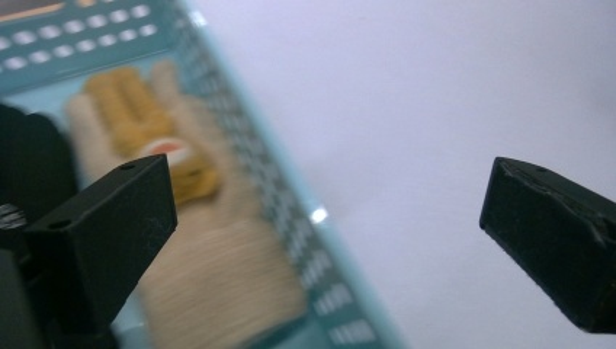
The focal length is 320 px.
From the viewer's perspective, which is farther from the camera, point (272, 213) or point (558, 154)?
point (558, 154)

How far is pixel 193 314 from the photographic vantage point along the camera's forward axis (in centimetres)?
13.5

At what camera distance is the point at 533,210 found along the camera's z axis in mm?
73

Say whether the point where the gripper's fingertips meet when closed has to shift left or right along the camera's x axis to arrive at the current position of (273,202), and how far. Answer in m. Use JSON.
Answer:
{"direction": "left", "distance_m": 0.027}

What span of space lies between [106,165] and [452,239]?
21.8cm

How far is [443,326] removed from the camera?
184 millimetres

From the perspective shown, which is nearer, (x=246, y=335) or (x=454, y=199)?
(x=246, y=335)

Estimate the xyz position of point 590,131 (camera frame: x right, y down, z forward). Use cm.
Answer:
(24.9, -3.7, 27.3)

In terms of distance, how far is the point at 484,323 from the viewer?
0.616 ft

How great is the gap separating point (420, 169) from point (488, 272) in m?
0.082

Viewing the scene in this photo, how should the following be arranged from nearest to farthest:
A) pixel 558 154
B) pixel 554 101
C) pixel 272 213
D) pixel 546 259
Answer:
1. pixel 546 259
2. pixel 272 213
3. pixel 558 154
4. pixel 554 101

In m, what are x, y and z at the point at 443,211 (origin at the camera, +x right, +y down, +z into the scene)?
(0.097, 0.027, 0.222)

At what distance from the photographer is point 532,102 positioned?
0.926ft

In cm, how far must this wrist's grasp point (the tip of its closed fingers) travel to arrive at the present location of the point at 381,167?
12.9

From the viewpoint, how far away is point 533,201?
0.239 feet

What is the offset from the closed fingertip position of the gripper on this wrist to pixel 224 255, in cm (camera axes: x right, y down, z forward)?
(-4.9, 3.1, 3.4)

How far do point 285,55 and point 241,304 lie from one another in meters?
0.213

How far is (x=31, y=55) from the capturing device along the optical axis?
8.58 inches

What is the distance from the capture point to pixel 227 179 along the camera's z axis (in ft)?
0.536

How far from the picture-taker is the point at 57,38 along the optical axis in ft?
0.716

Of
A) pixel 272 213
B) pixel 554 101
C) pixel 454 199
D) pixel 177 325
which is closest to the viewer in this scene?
pixel 177 325

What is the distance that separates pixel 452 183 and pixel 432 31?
176 mm

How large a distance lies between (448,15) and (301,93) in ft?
0.666

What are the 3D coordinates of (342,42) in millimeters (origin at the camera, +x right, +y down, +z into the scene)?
(33, -123, 294)

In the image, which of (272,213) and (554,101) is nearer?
(272,213)

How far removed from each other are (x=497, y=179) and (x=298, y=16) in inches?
10.95

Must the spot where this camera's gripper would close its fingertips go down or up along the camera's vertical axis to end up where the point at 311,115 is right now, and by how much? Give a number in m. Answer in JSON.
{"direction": "up", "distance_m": 0.052}
